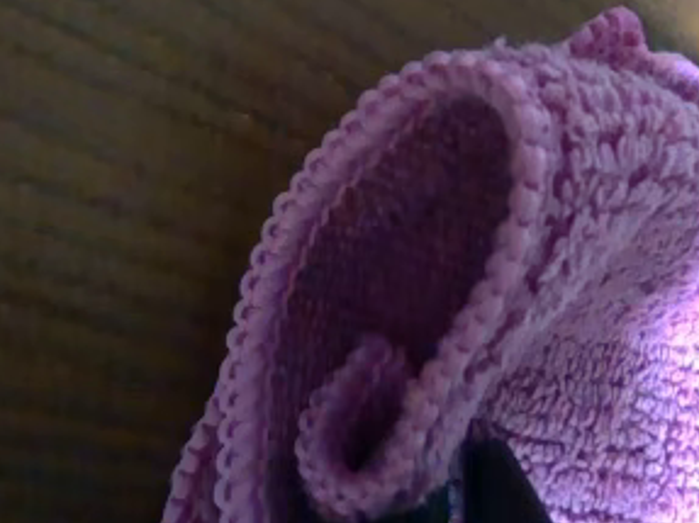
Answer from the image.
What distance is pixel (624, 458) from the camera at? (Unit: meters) 0.118
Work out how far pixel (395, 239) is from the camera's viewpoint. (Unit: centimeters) 8.4
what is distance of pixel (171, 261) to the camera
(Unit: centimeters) 8.1
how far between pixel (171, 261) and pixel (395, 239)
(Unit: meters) 0.023
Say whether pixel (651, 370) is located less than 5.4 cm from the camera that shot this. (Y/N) N.
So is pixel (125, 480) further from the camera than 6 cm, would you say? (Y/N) Y.
